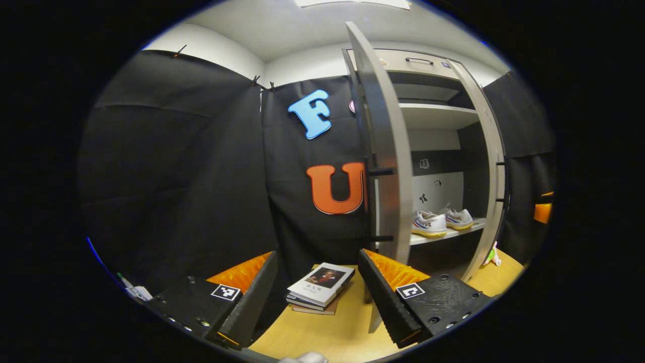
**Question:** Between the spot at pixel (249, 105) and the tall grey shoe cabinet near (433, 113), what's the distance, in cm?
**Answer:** About 95.5 cm.

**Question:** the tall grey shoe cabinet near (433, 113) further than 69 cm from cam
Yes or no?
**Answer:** no

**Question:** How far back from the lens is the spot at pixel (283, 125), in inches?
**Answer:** About 37.1 in from the camera.

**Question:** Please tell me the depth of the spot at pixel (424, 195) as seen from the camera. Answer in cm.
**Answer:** Looks like 59.9 cm.

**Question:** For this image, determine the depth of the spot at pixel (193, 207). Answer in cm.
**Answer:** 53.9 cm from the camera.

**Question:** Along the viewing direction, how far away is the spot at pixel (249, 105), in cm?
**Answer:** Its depth is about 80.4 cm.

